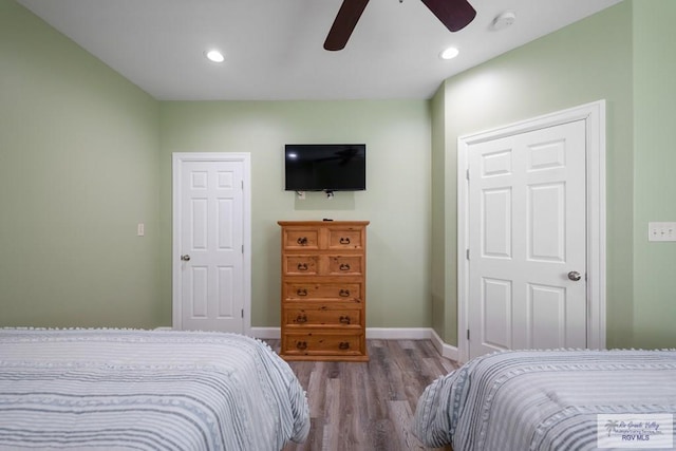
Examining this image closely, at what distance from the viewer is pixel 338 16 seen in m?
1.39

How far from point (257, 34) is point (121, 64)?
1392 mm

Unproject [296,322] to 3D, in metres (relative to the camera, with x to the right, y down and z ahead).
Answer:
(-0.40, 0.94, 2.49)

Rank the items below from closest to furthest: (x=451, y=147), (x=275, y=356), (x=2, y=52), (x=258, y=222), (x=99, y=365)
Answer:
(x=99, y=365), (x=275, y=356), (x=2, y=52), (x=451, y=147), (x=258, y=222)

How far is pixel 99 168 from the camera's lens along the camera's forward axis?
2.24 metres

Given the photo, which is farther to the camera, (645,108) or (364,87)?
(364,87)

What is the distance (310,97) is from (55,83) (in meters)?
2.05

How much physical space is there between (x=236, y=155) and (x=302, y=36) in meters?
1.47

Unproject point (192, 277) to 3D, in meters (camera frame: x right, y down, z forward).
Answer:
(-1.67, 0.60, 2.96)

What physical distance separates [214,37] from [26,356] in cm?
218

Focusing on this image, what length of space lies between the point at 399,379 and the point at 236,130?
3010 mm

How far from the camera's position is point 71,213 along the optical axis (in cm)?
200

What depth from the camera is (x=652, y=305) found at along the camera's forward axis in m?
1.64

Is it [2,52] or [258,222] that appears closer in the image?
[2,52]

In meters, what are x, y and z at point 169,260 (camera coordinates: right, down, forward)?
(-1.94, 0.40, 2.97)

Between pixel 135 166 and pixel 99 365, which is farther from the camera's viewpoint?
pixel 135 166

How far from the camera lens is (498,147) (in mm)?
2207

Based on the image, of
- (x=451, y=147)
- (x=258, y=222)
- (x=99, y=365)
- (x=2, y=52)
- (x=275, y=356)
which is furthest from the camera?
(x=258, y=222)

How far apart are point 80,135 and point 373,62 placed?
2489 mm

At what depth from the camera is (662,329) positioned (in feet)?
5.35

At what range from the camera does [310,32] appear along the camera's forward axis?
190 cm

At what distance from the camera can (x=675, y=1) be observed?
1577 millimetres

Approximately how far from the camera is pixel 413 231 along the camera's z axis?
9.53ft
